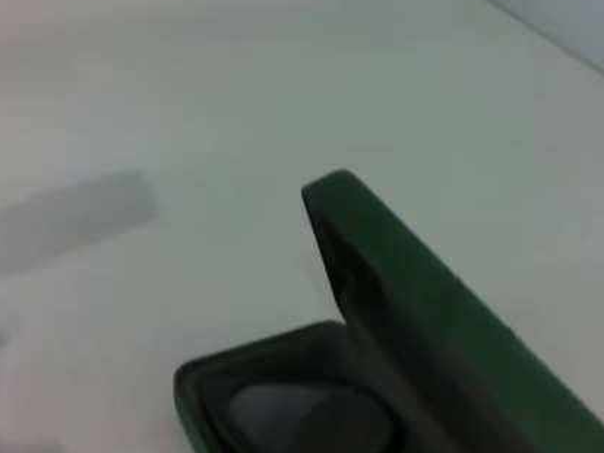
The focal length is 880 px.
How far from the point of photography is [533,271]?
0.389 metres

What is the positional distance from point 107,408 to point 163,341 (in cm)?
3.8

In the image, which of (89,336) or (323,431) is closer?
(323,431)

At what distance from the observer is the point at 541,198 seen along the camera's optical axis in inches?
17.30

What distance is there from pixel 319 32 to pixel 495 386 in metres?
0.432

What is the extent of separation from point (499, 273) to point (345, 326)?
9.4 centimetres

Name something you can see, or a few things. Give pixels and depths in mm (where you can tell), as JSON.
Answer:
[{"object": "glasses", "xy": [318, 423]}, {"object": "case", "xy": [464, 342], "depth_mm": 216}]

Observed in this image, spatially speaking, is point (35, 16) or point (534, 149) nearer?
point (534, 149)

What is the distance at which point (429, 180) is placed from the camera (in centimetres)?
45.0

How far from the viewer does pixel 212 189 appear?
0.437m

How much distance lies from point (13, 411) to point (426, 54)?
14.33 inches

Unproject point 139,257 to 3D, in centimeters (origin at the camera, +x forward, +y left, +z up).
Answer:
(39.0, 7.0, -1.4)

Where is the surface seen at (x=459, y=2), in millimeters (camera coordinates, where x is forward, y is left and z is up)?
(657, -118, 168)

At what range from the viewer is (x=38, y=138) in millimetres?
470

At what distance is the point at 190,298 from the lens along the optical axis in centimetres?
36.9

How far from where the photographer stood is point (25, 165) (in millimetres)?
447

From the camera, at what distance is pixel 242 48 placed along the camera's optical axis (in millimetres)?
573

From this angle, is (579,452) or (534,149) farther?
(534,149)
